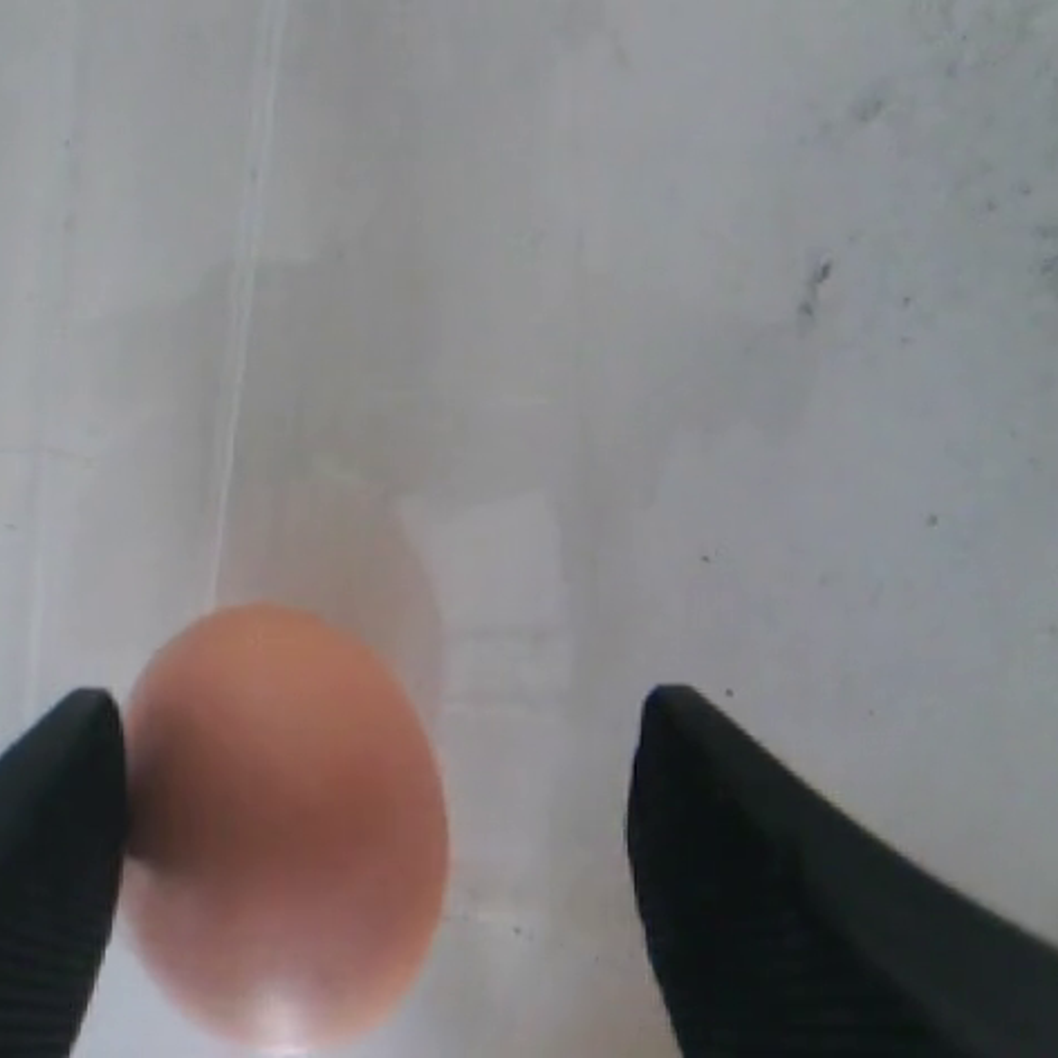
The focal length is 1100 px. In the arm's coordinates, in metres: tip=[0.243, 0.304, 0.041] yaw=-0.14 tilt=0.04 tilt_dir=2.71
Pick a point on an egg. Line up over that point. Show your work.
Egg: pixel (288, 821)
Where the gripper would land: (387, 719)
Error right in the image ~ -0.010 m
Error up in the image ~ -0.006 m
Image right, in the arm's axes = (cos(yaw), sin(yaw)) = (cos(-0.14), sin(-0.14)) = (0.990, -0.140)
Image up, in the arm's axes = (-sin(yaw), cos(yaw)) = (0.140, 0.990)
Move = error right * image right + error up * image up = -0.010 * (0.990, -0.140) + (-0.006) * (0.140, 0.990) = (-0.011, -0.005) m
New position = tip + move = (0.243, 0.304) + (-0.011, -0.005) = (0.232, 0.299) m
Distance to move = sqrt((-0.011)**2 + (-0.005)**2) = 0.012 m
Lined up before the move (within 0.02 m)? 0.012 < 0.02, so yes
